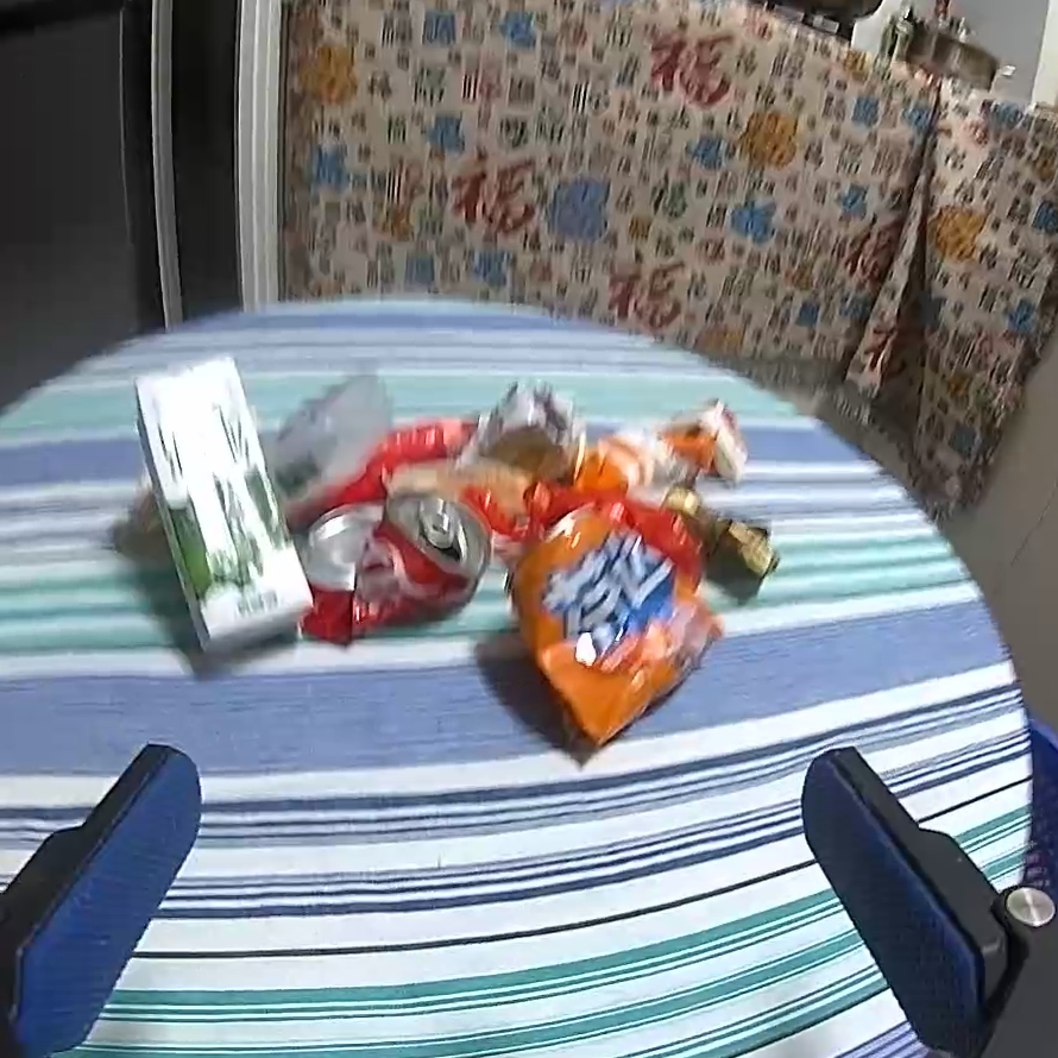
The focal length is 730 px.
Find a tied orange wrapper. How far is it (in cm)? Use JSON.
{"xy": [612, 615], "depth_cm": 28.4}
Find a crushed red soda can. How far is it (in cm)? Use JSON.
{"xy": [401, 561], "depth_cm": 30.4}
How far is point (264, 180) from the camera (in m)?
0.843
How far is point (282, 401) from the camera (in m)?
0.466
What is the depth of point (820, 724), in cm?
30.3
